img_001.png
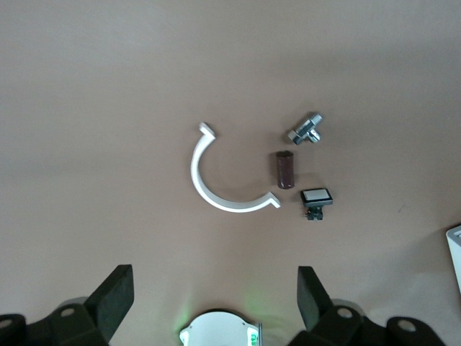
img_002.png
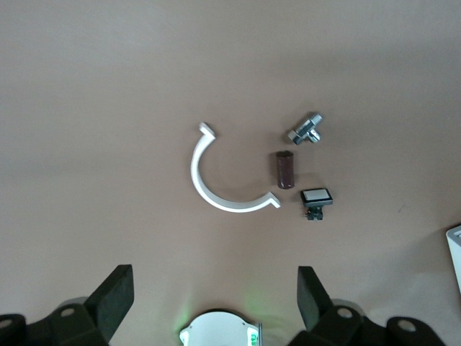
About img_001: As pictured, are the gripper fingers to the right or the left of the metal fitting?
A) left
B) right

A

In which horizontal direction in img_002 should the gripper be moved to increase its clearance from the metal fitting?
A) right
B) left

B

